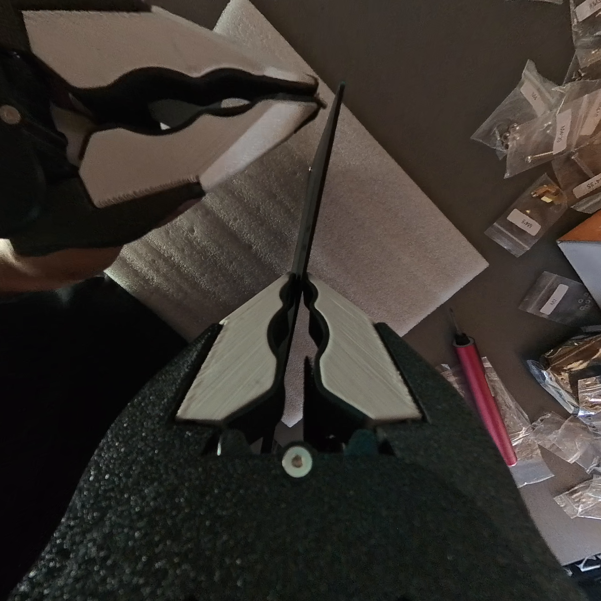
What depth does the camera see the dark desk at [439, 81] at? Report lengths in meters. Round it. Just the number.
0.21
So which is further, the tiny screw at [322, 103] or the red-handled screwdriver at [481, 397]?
red-handled screwdriver
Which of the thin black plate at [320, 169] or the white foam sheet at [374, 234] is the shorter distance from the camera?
thin black plate
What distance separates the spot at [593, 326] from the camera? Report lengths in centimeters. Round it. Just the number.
24
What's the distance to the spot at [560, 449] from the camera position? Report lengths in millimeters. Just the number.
282
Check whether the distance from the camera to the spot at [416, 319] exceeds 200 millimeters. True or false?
True.
